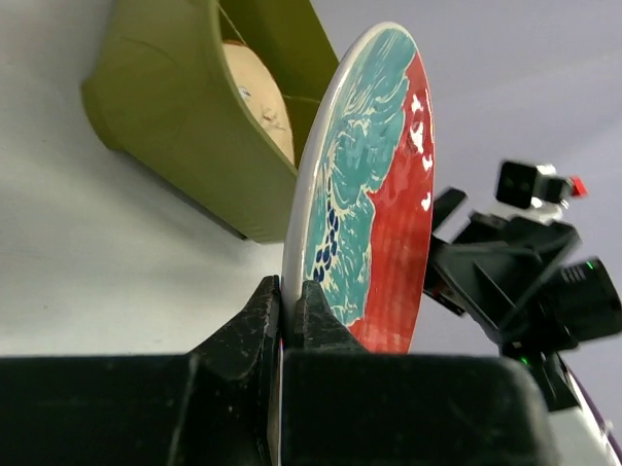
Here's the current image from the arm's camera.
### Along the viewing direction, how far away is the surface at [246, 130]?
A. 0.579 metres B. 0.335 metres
B. 0.335 metres

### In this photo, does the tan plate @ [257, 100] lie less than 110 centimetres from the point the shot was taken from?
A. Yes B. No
A. Yes

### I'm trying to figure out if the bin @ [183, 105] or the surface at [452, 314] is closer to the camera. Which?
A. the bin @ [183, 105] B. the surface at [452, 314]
A. the bin @ [183, 105]

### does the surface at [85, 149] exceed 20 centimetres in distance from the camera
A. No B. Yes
B. Yes

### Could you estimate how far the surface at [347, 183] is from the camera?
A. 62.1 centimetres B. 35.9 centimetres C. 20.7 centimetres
C. 20.7 centimetres

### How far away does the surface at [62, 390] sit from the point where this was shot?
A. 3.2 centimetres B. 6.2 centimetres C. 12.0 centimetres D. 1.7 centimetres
A. 3.2 centimetres

